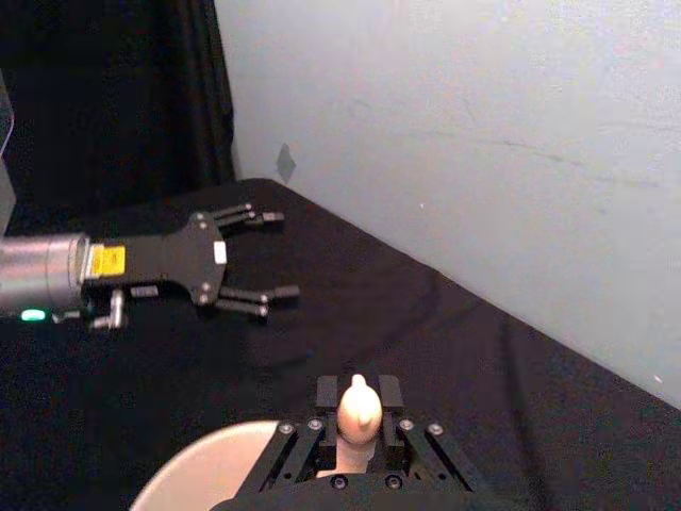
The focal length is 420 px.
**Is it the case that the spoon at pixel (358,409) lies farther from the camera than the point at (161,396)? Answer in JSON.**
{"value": false}

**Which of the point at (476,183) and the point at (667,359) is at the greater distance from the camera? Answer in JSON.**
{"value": "point at (476,183)"}

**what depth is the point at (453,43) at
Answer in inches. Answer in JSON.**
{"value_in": 16.7}

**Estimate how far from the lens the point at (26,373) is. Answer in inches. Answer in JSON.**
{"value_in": 15.5}

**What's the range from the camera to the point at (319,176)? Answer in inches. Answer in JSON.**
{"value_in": 27.7}

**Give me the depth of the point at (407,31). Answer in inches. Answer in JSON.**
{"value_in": 18.3}

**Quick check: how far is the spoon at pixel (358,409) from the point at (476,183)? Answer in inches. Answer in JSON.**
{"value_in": 14.6}

